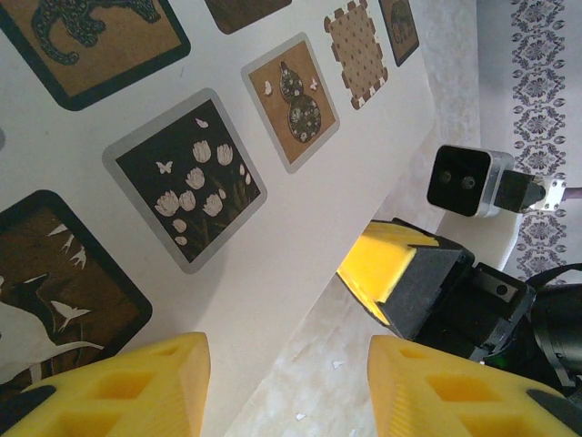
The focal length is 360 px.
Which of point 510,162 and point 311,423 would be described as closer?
point 510,162

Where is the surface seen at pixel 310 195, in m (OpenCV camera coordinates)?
(0.009, -0.010, 0.133)

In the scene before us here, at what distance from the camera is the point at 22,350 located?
0.069m

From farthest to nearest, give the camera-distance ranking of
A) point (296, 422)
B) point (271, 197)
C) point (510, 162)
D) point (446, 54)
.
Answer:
point (446, 54) → point (296, 422) → point (510, 162) → point (271, 197)

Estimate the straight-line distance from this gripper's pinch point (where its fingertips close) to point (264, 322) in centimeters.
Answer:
2.3

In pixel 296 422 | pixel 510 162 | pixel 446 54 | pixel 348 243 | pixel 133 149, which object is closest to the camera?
pixel 133 149

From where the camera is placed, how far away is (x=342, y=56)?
0.146 meters

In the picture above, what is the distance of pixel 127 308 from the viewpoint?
8.4 cm

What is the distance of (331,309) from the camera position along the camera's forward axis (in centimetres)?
28.7

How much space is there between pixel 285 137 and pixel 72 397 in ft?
0.306

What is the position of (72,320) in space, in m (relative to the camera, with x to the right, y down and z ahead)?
(-0.045, 0.021, 0.076)

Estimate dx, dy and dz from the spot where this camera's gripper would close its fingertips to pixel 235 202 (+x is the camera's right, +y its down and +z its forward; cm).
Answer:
(-1.6, -4.0, 1.4)

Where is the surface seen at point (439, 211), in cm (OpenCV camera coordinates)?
(19.8, -1.3, 45.7)

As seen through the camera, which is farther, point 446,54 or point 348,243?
point 446,54

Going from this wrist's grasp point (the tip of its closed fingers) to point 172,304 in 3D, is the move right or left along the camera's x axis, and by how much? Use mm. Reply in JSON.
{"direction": "left", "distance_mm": 30}

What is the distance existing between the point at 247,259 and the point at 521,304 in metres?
0.163

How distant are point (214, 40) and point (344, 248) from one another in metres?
0.091

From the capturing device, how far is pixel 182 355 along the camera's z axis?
7.7 centimetres

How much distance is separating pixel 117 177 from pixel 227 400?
0.070m

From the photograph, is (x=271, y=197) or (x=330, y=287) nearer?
(x=271, y=197)

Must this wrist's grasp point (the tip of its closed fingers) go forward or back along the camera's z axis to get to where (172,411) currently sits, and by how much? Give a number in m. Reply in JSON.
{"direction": "back", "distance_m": 0.027}

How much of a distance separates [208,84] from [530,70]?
0.685 m

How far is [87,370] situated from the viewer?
70 millimetres

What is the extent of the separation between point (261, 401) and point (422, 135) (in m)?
0.194

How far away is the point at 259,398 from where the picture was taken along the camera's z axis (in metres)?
0.231

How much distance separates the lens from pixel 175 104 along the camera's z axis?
9.3cm

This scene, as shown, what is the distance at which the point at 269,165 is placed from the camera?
118 mm
